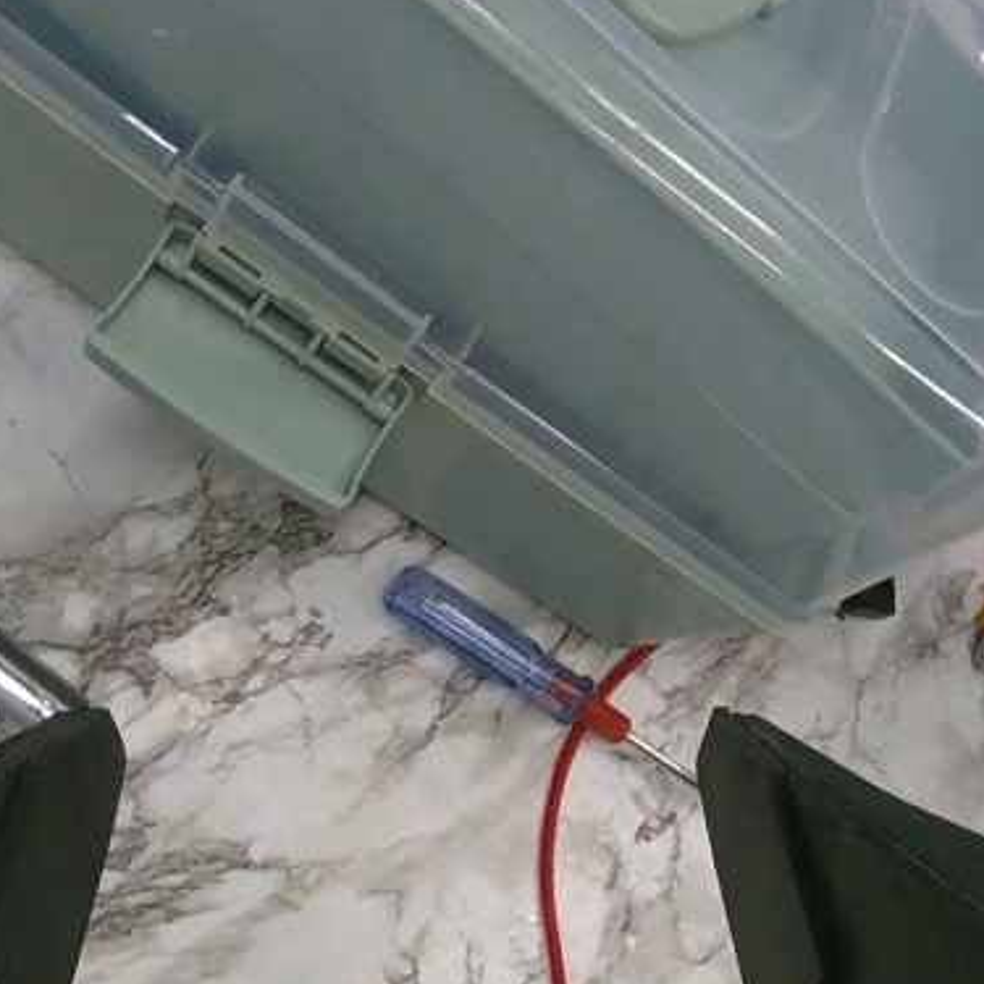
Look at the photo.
* **jaw tips to the blue-handled screwdriver near column 426, row 602 forward along the gripper's axis:** 7 inches
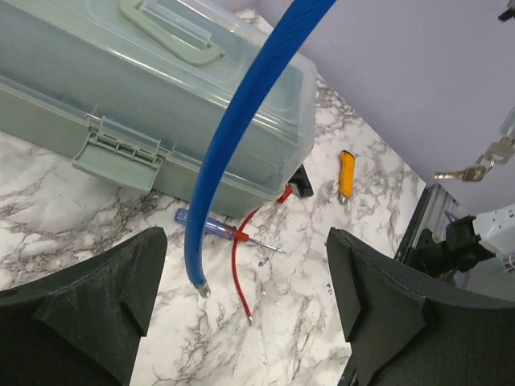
* **jaw tips to the box latch near column 117, row 154 forward along the gripper's axis:** 8 inches
